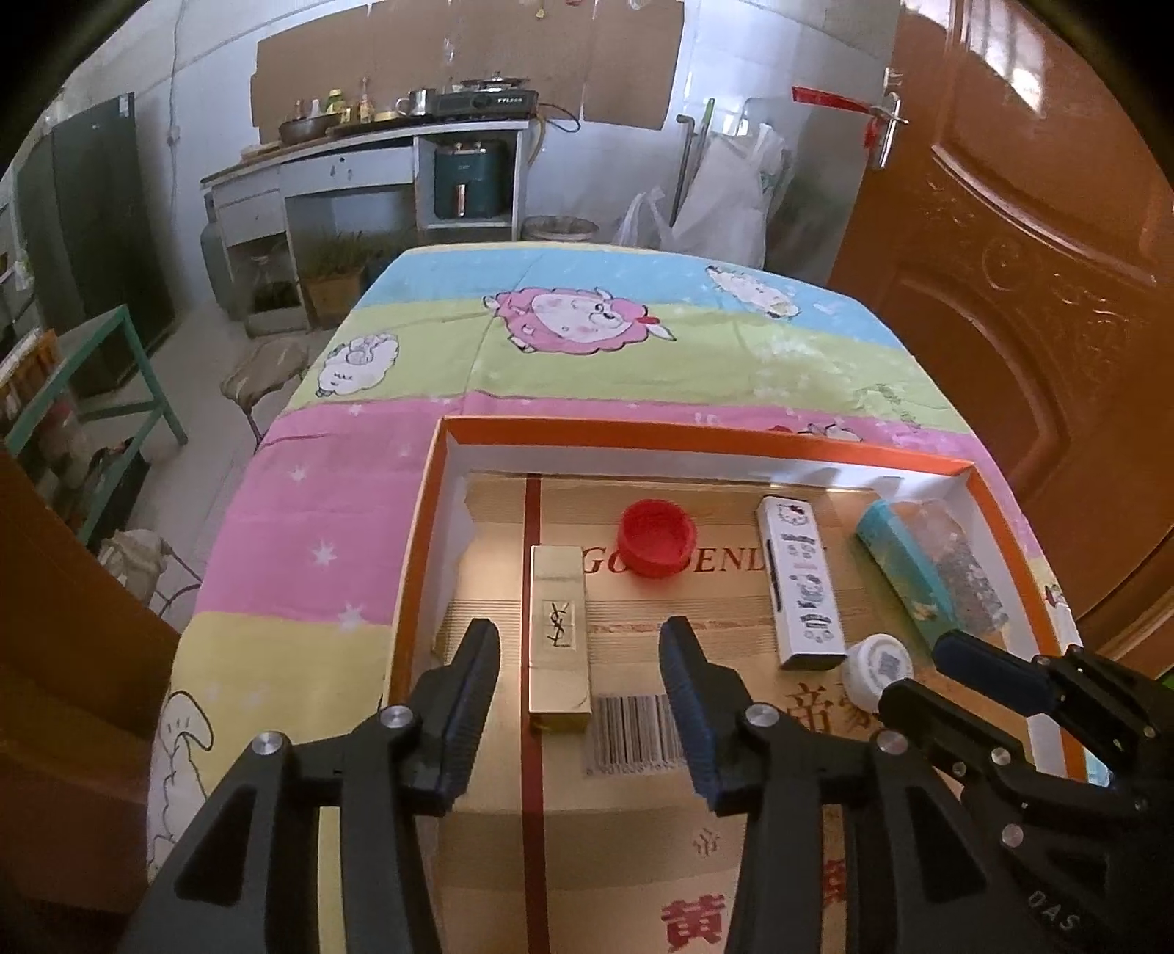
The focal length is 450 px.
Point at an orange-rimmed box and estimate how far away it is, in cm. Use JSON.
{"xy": [527, 826], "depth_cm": 11.0}
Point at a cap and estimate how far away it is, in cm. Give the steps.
Position in the image: (658, 534)
Edge pixels: (619, 532), (695, 544)
Span in pixels = sqrt((695 - 619)^2 + (544 - 532)^2) = 77 px
Actual span: about 3.0 cm
Distance from the camera = focal length * actual span / span in pixels = 450 * 3.0 / 77 = 17.5 cm
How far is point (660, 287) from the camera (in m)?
0.350
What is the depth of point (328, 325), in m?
1.453
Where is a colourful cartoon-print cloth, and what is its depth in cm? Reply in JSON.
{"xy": [462, 329], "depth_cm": 27.9}
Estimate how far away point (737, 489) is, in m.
0.203
